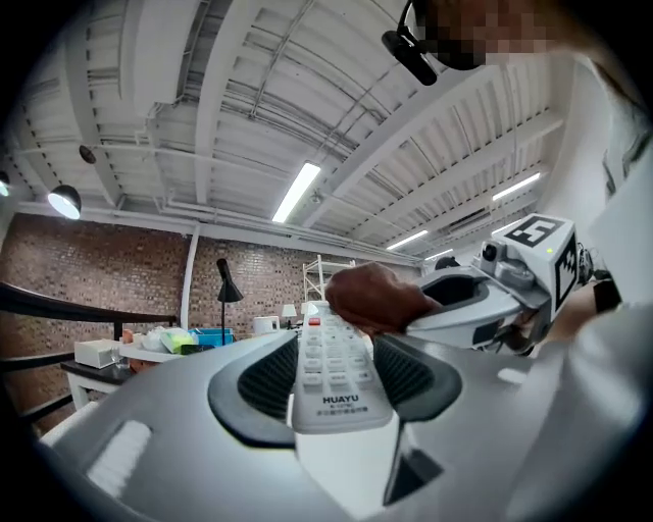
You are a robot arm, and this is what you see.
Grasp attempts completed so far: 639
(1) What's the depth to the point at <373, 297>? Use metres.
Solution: roughly 0.12 m
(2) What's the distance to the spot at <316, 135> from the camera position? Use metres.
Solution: roughly 1.64 m
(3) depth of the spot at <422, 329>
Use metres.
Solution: roughly 0.10 m
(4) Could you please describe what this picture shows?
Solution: A gripper with dark ribbed jaws holds a pale HUAYU remote control in a room with a white beamed ceiling, while another device and part of a person are visible on the right.
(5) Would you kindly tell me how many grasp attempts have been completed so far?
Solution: So far, 639 grasp attempts have been completed.
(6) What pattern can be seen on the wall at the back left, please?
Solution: The wall has a brickwork pattern in mixed brown tones.
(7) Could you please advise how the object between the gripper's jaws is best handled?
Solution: Hold it gently by its long sides so that none of its buttons get pressed.
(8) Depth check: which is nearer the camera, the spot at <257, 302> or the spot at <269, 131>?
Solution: the spot at <269, 131>
